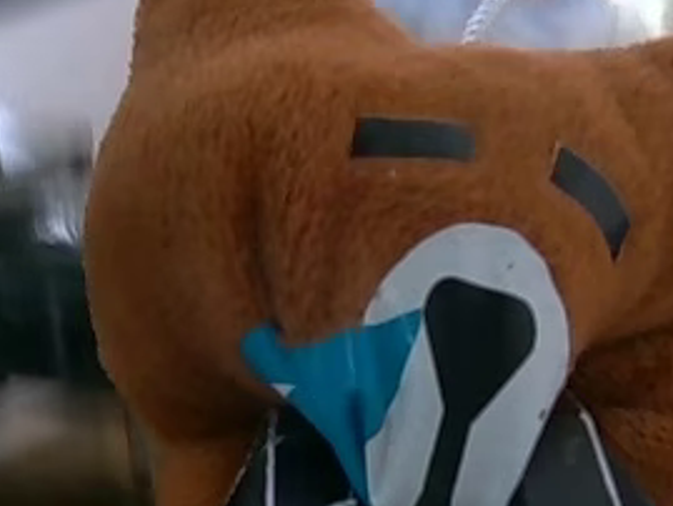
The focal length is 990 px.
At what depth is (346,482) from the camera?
7.2cm

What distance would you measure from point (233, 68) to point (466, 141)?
21 millimetres

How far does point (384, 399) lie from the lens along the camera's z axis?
0.230 feet

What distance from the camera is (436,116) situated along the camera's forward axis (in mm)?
81

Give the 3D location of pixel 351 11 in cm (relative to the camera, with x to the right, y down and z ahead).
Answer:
(0.2, -2.5, 10.5)

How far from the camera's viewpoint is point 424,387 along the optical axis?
70 mm

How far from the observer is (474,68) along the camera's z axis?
86mm

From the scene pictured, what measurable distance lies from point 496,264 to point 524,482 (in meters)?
0.02

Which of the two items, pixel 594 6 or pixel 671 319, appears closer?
pixel 671 319

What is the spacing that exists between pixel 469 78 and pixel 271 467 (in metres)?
0.04

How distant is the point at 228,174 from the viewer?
79 millimetres

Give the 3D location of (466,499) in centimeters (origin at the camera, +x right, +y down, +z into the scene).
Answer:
(0.9, 1.7, 6.8)

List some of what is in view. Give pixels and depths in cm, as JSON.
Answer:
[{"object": "brown bear plush toy", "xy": [444, 191], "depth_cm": 7.6}]

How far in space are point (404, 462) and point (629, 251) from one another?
30mm

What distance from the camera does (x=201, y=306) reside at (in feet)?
0.27

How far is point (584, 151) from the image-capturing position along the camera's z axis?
8.3 cm

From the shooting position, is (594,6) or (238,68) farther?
(594,6)
